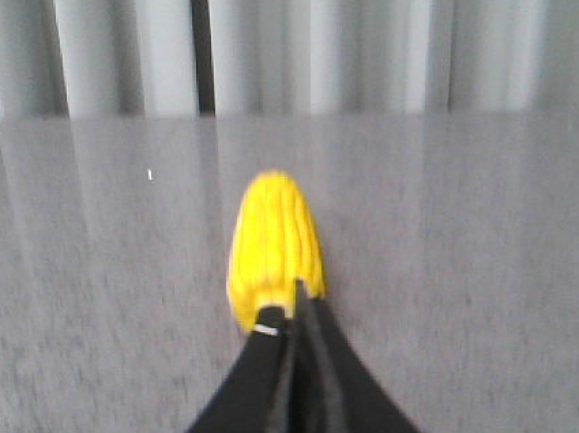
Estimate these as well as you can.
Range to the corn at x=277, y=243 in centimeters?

35.5 centimeters

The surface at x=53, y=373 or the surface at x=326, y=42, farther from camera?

The surface at x=326, y=42

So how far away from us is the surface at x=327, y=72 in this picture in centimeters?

73.7 centimeters

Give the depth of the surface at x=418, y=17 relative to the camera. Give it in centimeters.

70.9 centimeters

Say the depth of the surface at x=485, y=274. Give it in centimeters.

41.3 centimeters

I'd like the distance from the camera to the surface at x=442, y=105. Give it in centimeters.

76.9 centimeters

